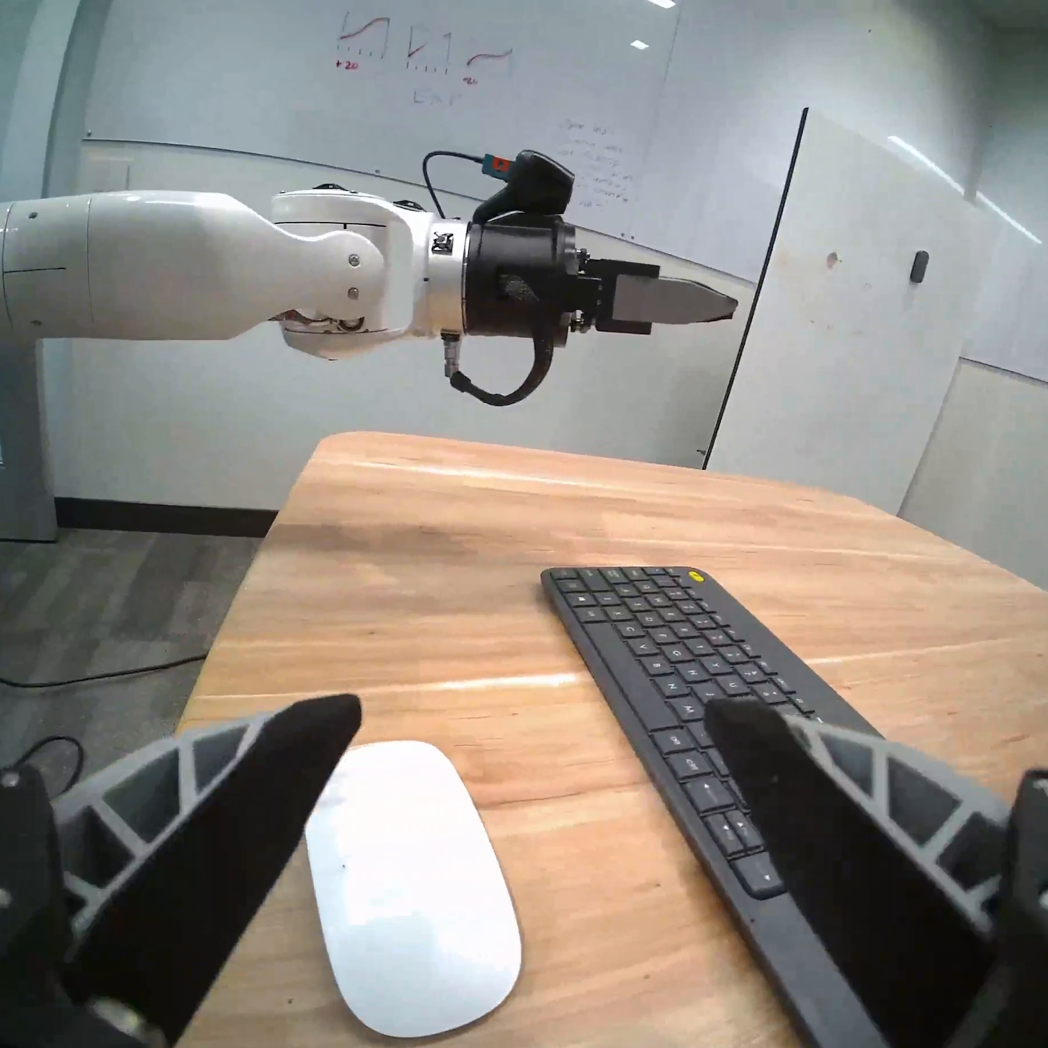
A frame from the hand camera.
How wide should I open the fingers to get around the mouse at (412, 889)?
About 5.8cm
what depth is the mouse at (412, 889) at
About 16.1cm
